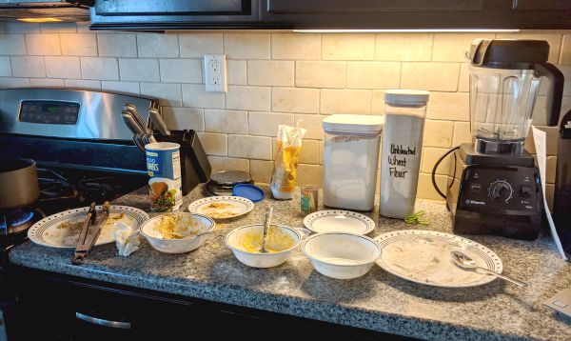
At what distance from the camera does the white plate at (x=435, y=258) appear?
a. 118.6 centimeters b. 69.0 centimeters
a. 118.6 centimeters
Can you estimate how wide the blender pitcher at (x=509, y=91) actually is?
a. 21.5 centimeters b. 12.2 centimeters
a. 21.5 centimeters
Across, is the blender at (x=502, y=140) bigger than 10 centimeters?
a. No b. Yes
b. Yes
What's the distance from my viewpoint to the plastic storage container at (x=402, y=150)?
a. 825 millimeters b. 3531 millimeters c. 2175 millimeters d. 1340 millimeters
d. 1340 millimeters
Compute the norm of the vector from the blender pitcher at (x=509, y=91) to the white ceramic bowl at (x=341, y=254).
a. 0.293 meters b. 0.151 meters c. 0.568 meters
c. 0.568 meters
